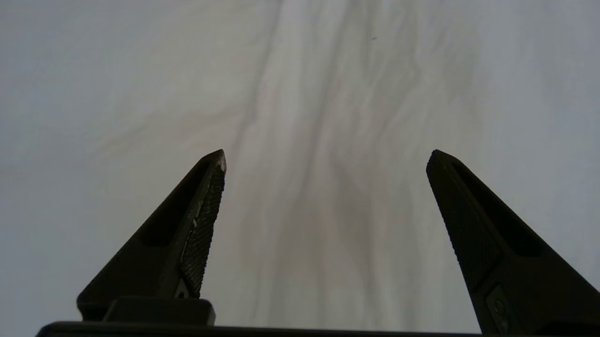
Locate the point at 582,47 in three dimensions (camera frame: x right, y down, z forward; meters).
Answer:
(0.173, -0.076, 0.188)

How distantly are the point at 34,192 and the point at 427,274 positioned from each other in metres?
0.274

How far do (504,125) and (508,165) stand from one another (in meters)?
0.025

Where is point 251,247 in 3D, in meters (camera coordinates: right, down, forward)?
(-0.032, 0.049, 0.196)

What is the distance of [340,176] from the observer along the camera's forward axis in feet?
0.641

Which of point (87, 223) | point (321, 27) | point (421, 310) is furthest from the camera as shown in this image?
point (321, 27)

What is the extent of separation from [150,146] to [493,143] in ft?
0.783

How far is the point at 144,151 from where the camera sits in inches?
9.32

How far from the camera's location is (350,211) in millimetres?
185

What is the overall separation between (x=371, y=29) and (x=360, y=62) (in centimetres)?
3.0

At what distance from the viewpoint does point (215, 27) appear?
0.980ft

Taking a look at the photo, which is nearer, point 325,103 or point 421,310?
point 421,310

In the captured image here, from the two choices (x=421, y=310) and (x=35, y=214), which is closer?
(x=421, y=310)

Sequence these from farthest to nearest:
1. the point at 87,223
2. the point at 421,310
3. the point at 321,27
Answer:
the point at 321,27 > the point at 87,223 > the point at 421,310

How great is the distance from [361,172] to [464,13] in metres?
0.129

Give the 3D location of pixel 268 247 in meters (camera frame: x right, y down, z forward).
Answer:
(-0.020, 0.048, 0.193)

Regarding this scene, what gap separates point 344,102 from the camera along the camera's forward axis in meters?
0.220

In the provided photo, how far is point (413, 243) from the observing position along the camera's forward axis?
17.3 centimetres

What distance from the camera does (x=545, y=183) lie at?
17.0 cm

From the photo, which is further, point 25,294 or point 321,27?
point 321,27

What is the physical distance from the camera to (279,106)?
245mm

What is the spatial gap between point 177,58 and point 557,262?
0.301 m

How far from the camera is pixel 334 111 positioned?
22.1 centimetres
